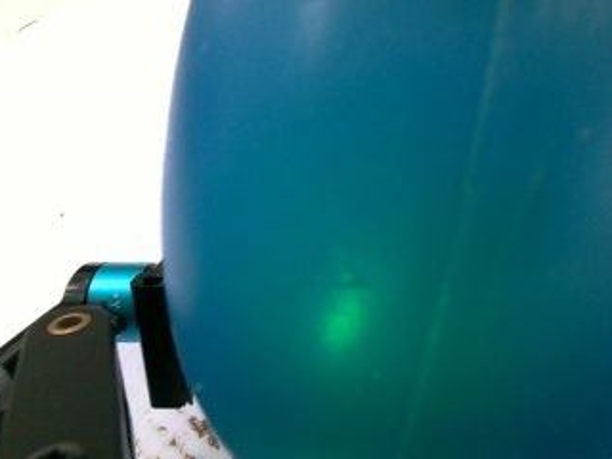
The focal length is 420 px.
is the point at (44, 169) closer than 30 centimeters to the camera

yes

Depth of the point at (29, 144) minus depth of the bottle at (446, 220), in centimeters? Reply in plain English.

The depth of the point at (29, 144) minus the depth of the bottle at (446, 220) comes out to 18.9 centimeters.

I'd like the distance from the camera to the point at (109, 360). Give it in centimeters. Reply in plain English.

The distance from the camera to the point at (109, 360) is 6.6 centimeters.

